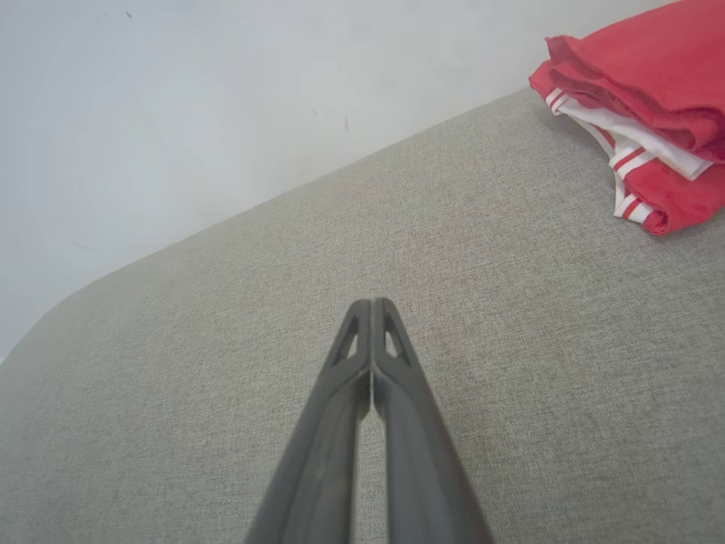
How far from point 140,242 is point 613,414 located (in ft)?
2.595

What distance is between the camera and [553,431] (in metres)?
0.135

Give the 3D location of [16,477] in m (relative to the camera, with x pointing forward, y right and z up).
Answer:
(0.284, -0.275, -0.163)

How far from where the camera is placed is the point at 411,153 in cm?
36.3

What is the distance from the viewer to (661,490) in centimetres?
10.9

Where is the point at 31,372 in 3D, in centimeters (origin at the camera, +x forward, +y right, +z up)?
(41.4, -36.9, -11.2)

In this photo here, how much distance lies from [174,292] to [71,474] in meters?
0.169

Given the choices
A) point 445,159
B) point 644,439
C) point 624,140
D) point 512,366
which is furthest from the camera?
point 445,159

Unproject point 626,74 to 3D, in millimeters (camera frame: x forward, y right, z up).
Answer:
(186, 136, 102)

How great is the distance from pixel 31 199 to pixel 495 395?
0.840 m

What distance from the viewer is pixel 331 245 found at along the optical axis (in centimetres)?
29.2

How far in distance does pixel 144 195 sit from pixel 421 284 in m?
0.615

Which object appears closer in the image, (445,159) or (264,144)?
(445,159)

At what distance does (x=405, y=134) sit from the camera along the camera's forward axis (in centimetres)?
56.9

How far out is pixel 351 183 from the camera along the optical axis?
1.234ft

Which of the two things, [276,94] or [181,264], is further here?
[276,94]

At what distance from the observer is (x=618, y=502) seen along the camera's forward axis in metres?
0.112

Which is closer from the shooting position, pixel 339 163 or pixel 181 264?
pixel 181 264

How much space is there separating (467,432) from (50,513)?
0.931 feet

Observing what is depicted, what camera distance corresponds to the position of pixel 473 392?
0.524 feet

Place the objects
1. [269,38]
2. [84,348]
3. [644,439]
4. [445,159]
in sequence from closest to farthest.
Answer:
[644,439], [445,159], [84,348], [269,38]

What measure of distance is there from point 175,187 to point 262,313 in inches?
18.85

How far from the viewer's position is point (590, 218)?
0.641ft
